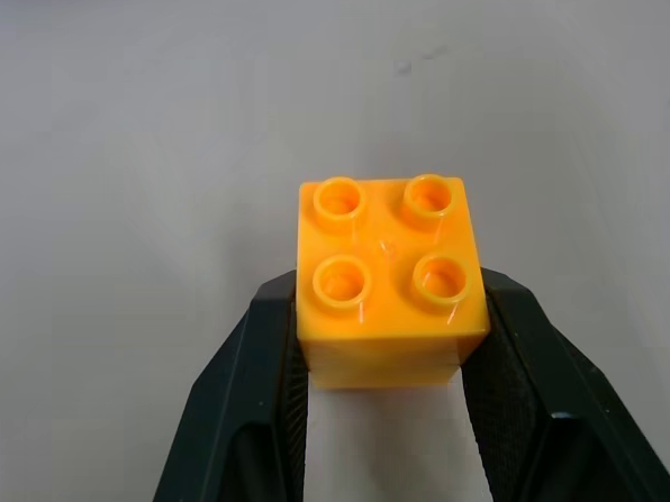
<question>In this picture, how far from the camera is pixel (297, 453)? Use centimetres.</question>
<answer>7.2</answer>
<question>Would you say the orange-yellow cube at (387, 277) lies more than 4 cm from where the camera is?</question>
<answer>yes</answer>
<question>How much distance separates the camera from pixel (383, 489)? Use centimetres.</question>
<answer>9.3</answer>
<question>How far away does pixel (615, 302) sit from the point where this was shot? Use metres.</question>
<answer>0.111</answer>
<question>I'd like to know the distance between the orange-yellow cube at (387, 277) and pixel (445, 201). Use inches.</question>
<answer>0.8</answer>
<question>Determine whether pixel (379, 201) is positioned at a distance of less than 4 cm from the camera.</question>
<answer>no</answer>
